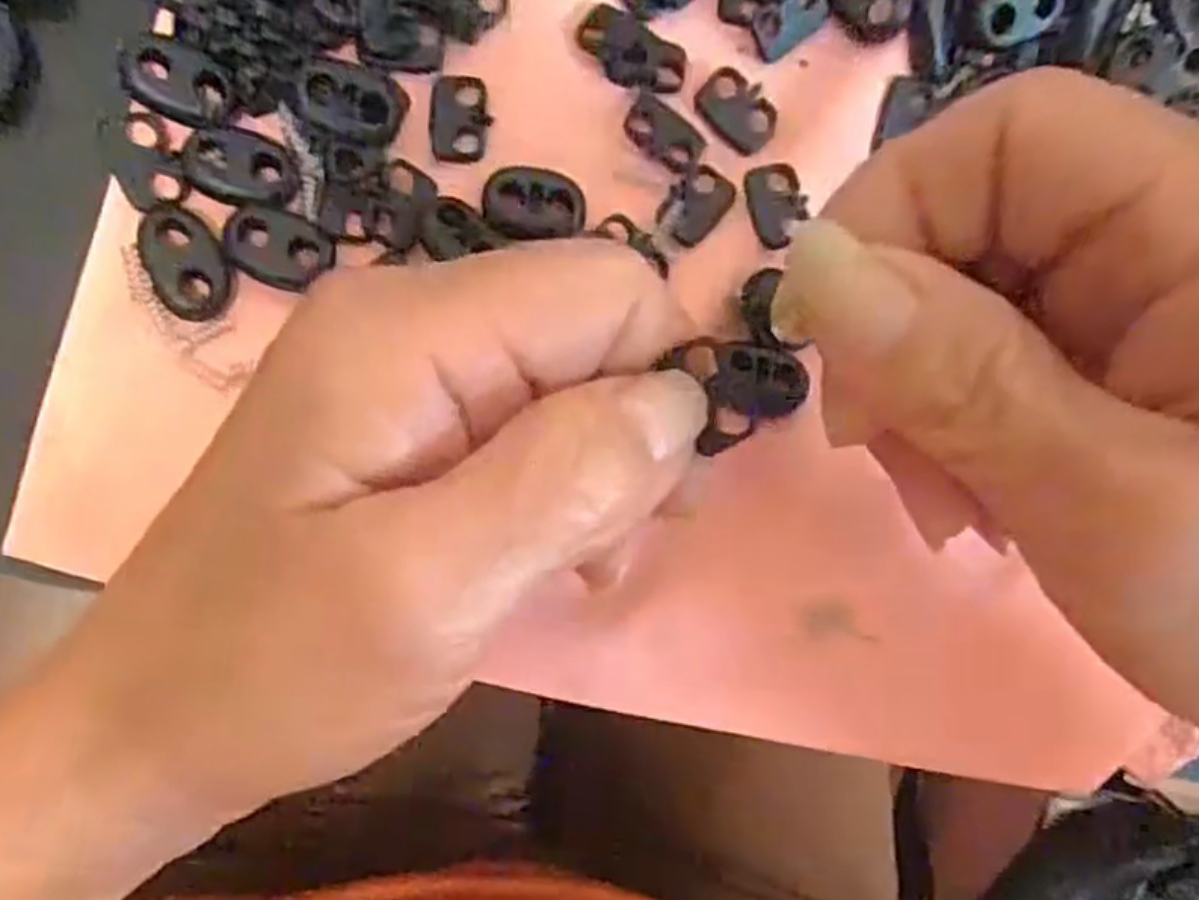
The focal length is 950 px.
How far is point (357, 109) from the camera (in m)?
0.190
